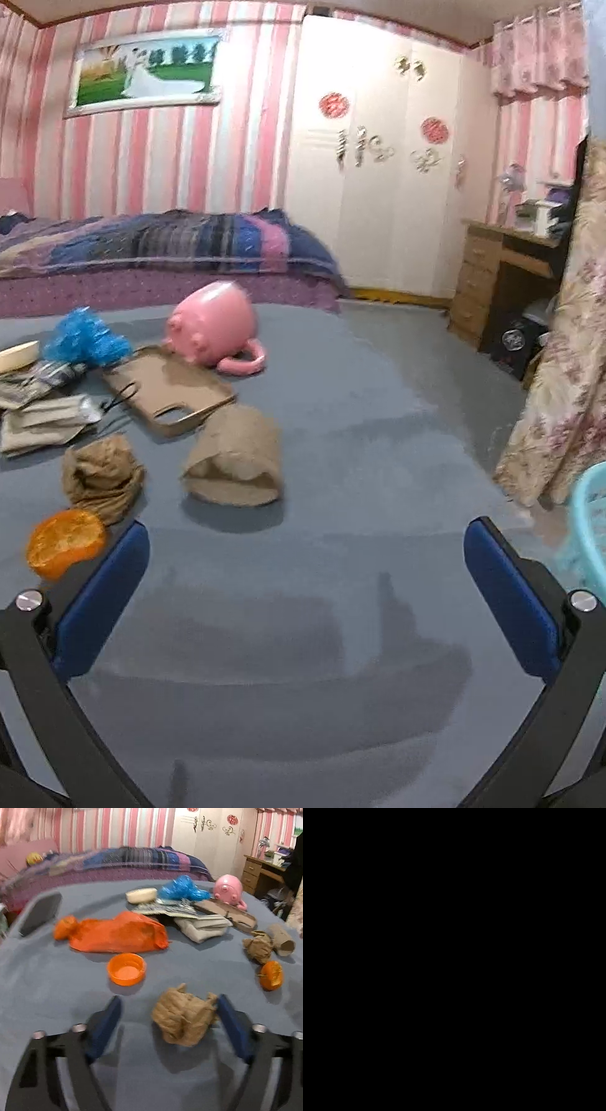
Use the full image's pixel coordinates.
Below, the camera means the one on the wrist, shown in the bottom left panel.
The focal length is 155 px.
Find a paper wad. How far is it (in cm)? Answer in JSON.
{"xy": [184, 1017], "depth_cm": 10.2}
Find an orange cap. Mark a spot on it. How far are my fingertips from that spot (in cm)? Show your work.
Where the fingertips would meet: pixel (168, 998), depth ≈ 13.1 cm
Orange cap: pixel (126, 972), depth ≈ 16.5 cm
Forward = object depth - fingertip depth = 16.5 - 13.1 = 3.4 cm
Right of the fingertips ≈ -4.6 cm
Down from the fingertips ≈ -1.9 cm
Distance = sqrt(forward^2 + right^2 + down^2) = sqrt(3.4^2 + (-4.6)^2 + (-1.9)^2) = 6.0 cm
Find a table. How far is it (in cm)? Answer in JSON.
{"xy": [44, 989], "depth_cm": 13.0}
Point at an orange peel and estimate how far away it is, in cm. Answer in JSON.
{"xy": [271, 975], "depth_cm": 15.7}
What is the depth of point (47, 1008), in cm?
11.5
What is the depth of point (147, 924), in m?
0.19
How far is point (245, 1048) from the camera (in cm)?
6.1
